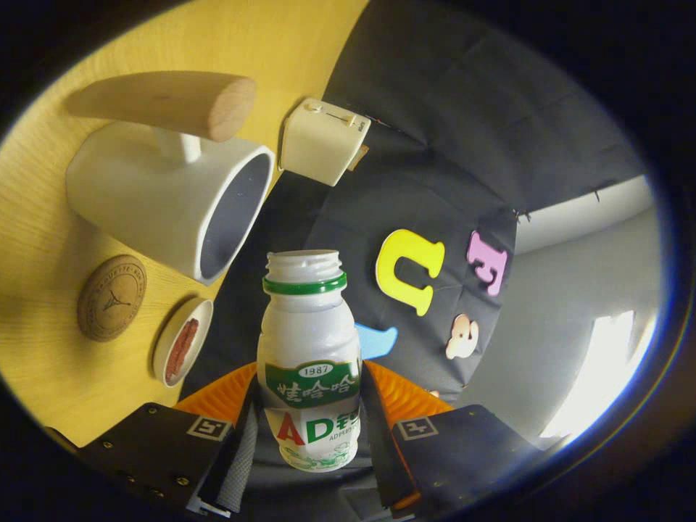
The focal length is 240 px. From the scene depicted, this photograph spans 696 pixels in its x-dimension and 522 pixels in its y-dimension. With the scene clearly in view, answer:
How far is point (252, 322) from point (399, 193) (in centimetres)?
87.1

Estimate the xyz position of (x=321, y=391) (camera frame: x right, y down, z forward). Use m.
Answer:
(-0.010, 0.069, 0.094)

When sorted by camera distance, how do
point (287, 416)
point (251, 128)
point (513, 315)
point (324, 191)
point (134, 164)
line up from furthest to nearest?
1. point (513, 315)
2. point (324, 191)
3. point (251, 128)
4. point (287, 416)
5. point (134, 164)

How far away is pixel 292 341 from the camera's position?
0.095 metres

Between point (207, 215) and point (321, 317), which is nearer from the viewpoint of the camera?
point (207, 215)

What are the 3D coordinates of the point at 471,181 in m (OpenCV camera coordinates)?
(0.751, -0.542, 1.214)

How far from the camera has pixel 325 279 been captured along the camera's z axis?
102mm

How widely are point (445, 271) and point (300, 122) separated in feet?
3.055

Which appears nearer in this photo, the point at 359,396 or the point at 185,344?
the point at 359,396

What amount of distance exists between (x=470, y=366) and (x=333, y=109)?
4.590 ft

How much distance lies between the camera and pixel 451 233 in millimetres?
1115

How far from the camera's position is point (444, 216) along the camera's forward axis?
1.112m

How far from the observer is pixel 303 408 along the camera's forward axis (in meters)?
0.091

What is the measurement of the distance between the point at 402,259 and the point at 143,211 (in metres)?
0.969

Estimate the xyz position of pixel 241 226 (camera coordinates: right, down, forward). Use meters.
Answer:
(-0.071, -0.027, 0.148)

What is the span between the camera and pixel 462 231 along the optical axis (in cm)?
114.7

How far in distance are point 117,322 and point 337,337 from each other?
0.214 m

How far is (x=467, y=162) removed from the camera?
1.086 m

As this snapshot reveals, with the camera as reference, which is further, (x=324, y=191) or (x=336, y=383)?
(x=324, y=191)

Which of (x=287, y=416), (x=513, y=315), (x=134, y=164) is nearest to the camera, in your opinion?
(x=134, y=164)

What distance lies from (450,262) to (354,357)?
1.097 meters

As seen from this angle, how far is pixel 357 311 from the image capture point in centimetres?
87.1

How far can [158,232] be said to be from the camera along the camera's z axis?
70mm
